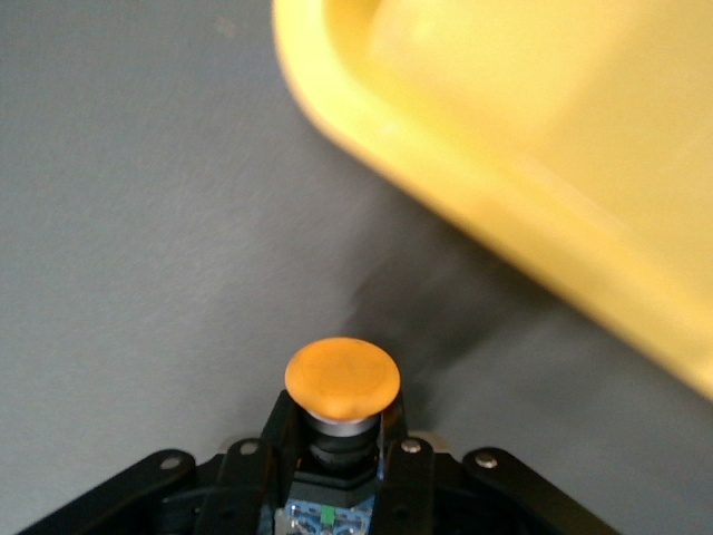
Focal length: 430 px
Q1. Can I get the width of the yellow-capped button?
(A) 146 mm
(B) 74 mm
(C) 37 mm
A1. (C)

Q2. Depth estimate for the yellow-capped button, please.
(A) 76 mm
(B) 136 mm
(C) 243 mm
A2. (B)

